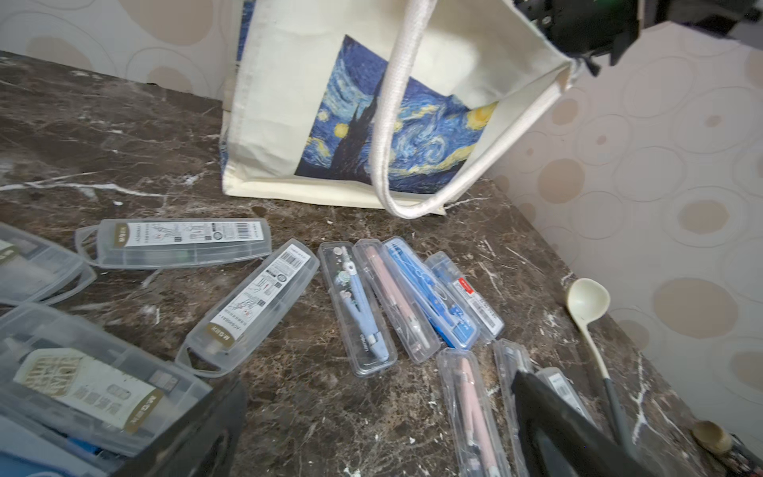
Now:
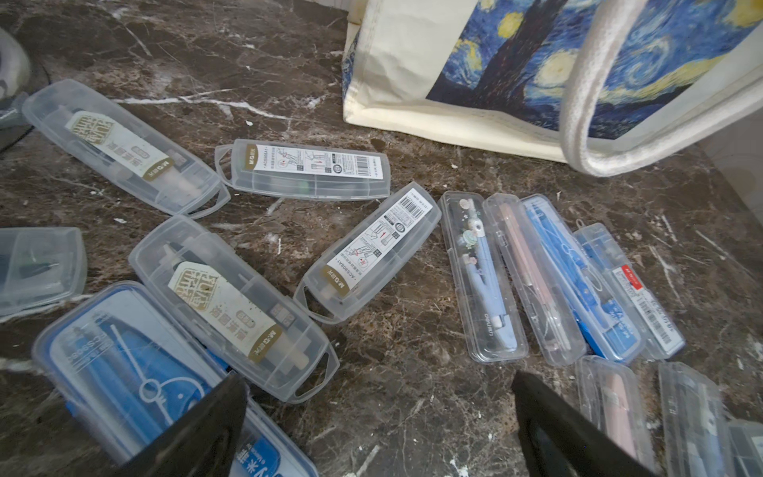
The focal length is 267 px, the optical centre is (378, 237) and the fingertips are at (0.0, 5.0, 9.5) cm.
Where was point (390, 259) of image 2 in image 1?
[274, 306]
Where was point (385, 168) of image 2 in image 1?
[265, 230]
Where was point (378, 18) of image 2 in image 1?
[242, 121]
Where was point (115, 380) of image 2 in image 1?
out of view
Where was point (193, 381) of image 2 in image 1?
[51, 473]
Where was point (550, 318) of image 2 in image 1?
[412, 327]
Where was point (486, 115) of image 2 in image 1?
[347, 183]
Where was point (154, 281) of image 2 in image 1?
out of view
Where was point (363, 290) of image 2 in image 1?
[250, 338]
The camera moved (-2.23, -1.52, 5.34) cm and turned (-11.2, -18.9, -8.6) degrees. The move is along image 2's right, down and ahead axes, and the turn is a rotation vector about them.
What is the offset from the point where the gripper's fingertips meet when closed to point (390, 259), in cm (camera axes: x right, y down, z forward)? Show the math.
In image 1: (274, 306)
Lens distortion: small
Without the rotation = (274, 306) rotated by (11.2, 18.9, 8.6) degrees = (364, 241)
Parallax in x = 364 − 390 = -26 px
Pixels from centre = 364 − 378 = -14 px
Depth = (focal length × move right − pixels from centre × move ahead) / parallax = (267 × (-2.23) − (-14) × 5.34) / (-26) = (-595.41 − (-74.76)) / (-26) = -520.65 / (-26) = 20.0 cm
Right of the camera = (x − centre x) × depth / focal length = (390 − 378) × 20.0 / 267 = 0.9 cm
Down from the camera = (y − centre y) × depth / focal length = (259 − 237) × 20.0 / 267 = 1.6 cm
Offset = (right, down, depth) − fingertips = (0.9, 1.6, 20.0) − (0.0, 5.0, 9.5) = (0.9, -3.4, 10.5) cm
Between the fingers? no
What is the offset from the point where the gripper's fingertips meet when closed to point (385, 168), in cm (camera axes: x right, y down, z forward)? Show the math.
In image 1: (265, 230)
Lens distortion: small
Without the rotation = (265, 230) rotated by (11.2, 18.9, 8.6) degrees = (363, 169)
Parallax in x = 363 − 385 = -22 px
Pixels from centre = 363 − 378 = -15 px
Depth = (focal length × move right − pixels from centre × move ahead) / parallax = (267 × (-2.23) − (-15) × 5.34) / (-22) = (-595.41 − (-80.1)) / (-22) = -515.31 / (-22) = 23.4 cm
Right of the camera ≈ 0.6 cm
Down from the camera ≈ -5.7 cm
Offset = (right, down, depth) − fingertips = (0.6, -5.7, 23.4) − (0.0, 5.0, 9.5) = (0.6, -10.7, 13.9) cm
Between the fingers? no
